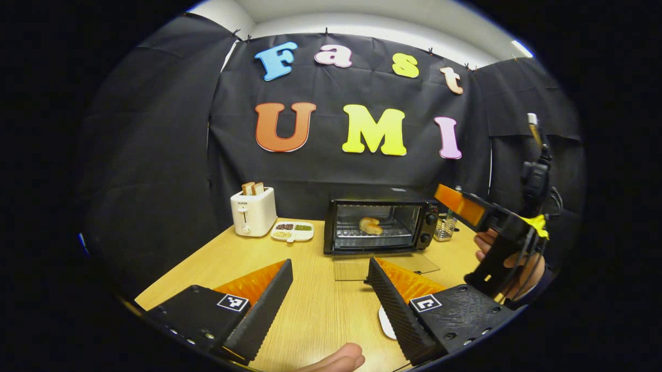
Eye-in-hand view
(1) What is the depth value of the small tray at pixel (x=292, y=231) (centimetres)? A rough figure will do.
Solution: Around 59 centimetres.
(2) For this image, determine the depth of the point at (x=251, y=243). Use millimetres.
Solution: The depth is 491 millimetres.
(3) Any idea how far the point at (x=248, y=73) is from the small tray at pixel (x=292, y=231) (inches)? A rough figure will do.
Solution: Straight line: 38 inches.
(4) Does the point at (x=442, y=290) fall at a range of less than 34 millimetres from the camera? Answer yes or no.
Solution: no
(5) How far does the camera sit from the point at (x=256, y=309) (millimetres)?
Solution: Estimated at 64 millimetres.
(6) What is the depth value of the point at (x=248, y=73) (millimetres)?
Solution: It's 688 millimetres away.
